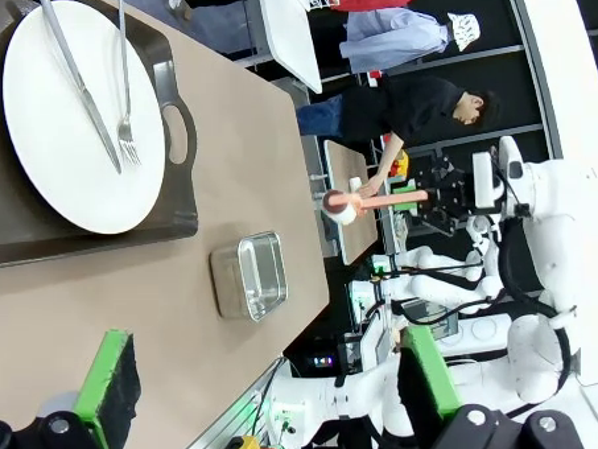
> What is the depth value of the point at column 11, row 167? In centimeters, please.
37.0
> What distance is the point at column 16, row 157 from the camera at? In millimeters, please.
377
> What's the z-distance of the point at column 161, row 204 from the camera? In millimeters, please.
599
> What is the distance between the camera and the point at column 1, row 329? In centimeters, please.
33.6
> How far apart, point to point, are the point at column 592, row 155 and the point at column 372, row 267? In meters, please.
2.109
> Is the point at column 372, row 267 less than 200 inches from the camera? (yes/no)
Yes
